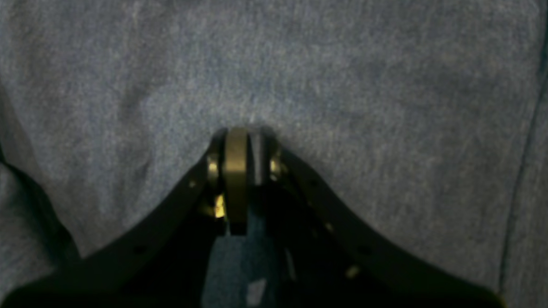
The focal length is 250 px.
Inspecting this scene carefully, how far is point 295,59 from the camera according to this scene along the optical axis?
0.434 feet

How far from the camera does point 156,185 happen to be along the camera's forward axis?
5.06 inches

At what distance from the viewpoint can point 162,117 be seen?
0.14 m

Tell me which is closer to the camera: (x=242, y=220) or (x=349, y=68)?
(x=242, y=220)

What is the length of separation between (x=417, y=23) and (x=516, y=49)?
47 millimetres

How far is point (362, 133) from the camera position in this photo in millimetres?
129

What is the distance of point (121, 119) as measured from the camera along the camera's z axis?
137mm

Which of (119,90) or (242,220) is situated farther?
(119,90)

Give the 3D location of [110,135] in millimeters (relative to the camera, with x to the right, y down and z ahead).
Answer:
(-91, -10, 138)

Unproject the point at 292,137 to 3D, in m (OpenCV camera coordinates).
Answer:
(0.009, -0.008, 0.130)

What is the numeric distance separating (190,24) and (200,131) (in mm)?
58

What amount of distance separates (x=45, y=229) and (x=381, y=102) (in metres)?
0.19

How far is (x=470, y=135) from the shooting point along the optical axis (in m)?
0.12

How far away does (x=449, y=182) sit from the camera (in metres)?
0.13

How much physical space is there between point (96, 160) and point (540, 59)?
0.743 ft

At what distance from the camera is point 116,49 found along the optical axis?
13.7 centimetres

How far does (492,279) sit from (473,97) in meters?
0.09

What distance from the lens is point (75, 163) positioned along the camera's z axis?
130 millimetres

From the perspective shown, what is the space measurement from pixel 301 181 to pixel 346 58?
7.9cm

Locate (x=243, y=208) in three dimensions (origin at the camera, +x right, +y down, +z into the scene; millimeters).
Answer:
(-11, 20, 93)
